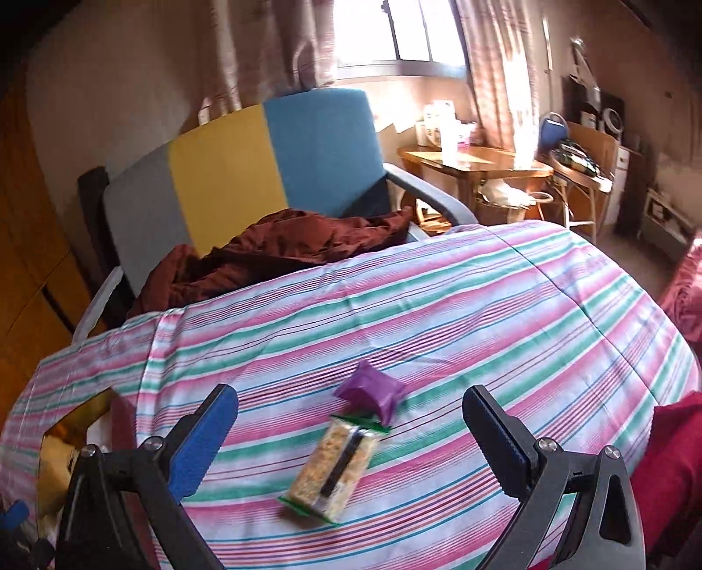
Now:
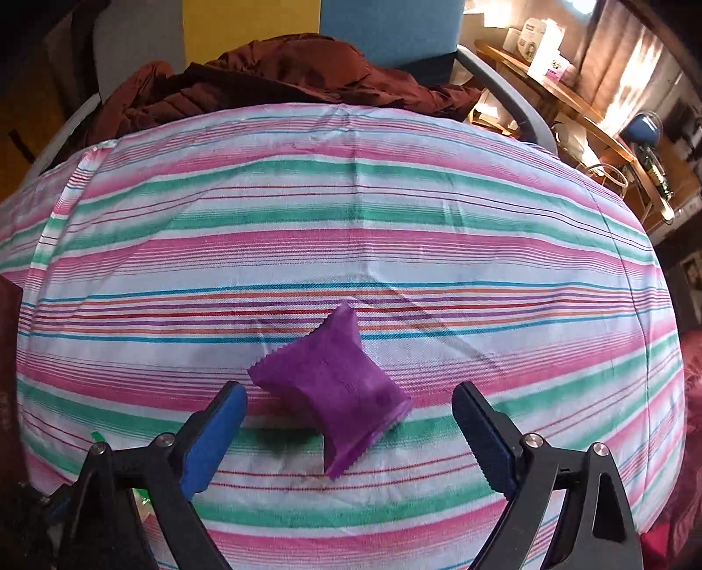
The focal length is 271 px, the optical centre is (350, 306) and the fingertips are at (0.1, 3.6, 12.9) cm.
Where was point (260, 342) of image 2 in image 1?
[332, 388]
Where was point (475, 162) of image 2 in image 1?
[412, 268]
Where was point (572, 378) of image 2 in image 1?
[507, 350]
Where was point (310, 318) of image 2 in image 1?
[351, 372]
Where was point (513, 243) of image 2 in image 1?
[442, 303]
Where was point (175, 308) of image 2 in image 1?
[282, 387]
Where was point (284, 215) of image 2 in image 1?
[323, 334]
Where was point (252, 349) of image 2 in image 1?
[329, 391]
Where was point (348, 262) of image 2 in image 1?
[360, 344]
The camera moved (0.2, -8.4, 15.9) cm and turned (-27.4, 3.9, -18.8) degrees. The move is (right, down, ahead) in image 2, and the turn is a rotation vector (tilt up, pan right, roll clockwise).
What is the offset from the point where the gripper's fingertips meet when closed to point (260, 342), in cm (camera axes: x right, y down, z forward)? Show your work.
Same point in image 1: (332, 388)
Lens distortion: small
Without the rotation = (332, 388) rotated by (27.4, -3.9, 18.8) degrees = (310, 245)
Shift in y = 245 - 342 = -97 px
Pixels from centre = 245 - 306 = -61 px
Depth = (focal length · move down - pixels from centre · move ahead) / shift = (271 · (-8.4) - (-61) · 15.9) / (-97) = (-2276.4 - (-969.9)) / (-97) = -1306.5 / (-97) = 13.5 cm
Right of the camera ≈ -4.7 cm
Down from the camera ≈ 1.9 cm
From the fingertips = (right, down, depth) - fingertips = (-4.7, 1.9, 13.5) - (0.1, 3.6, 12.9) = (-4.8, -1.7, 0.6) cm
If I closed now, would that point be between the fingertips? maybe
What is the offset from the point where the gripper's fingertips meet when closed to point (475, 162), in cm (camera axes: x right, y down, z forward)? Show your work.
Same point in image 1: (412, 268)
Lens distortion: too large to triangulate
Depth by eye ≈ 20.4 cm
Right of the camera ≈ 11.6 cm
Down from the camera ≈ -13.4 cm
From the fingertips = (right, down, depth) - fingertips = (11.6, -13.4, 20.4) - (0.1, 3.6, 12.9) = (11.5, -17.0, 7.5) cm
If I closed now, would that point be between the fingertips? no
